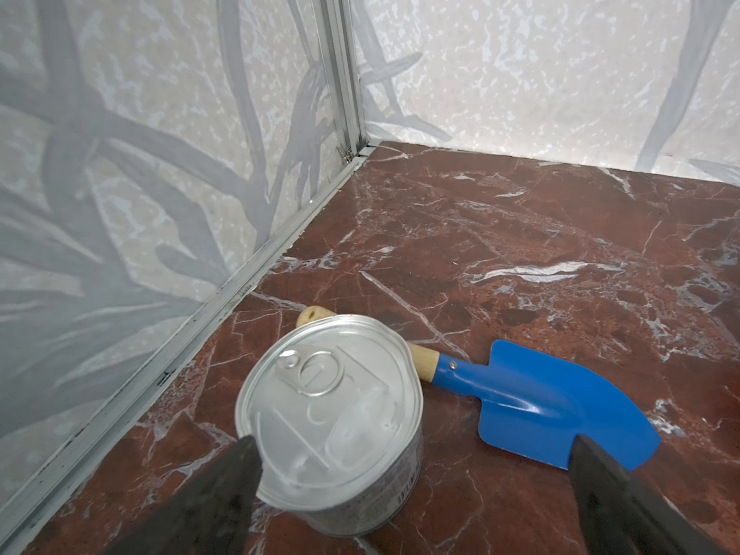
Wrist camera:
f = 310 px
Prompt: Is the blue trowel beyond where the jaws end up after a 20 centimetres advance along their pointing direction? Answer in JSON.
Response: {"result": false}

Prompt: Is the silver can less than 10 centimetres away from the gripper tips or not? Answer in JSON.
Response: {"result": true}

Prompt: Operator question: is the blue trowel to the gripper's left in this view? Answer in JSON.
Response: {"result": false}

